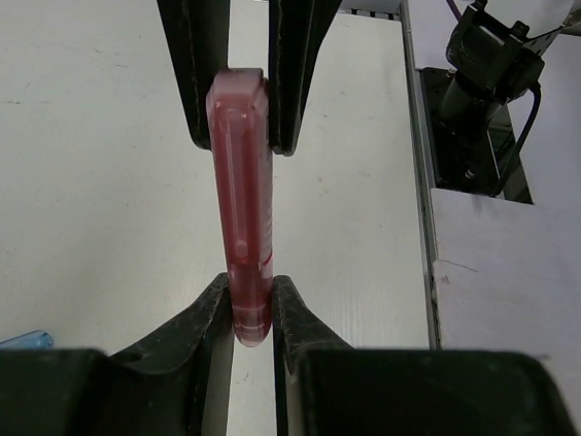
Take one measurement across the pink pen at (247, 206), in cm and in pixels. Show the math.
True size ≈ 1.3 cm
Opposite edges: (219, 209), (271, 205)
Size in the image = √((271 - 219)² + (209 - 205)²) = 52 px
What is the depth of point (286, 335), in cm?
8.8
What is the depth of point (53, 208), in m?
0.394
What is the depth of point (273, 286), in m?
0.127
